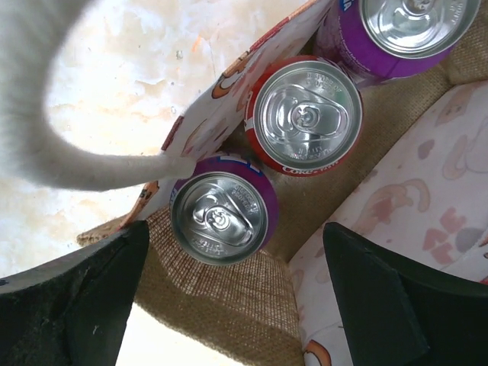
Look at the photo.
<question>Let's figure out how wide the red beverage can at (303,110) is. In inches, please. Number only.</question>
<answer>2.3</answer>
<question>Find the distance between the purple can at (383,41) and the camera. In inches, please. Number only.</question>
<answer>5.6</answer>
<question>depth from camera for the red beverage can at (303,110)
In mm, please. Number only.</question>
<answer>146</answer>
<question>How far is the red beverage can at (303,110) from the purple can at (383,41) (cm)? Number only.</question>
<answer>5.1</answer>
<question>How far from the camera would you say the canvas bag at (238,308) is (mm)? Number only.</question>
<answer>158</answer>
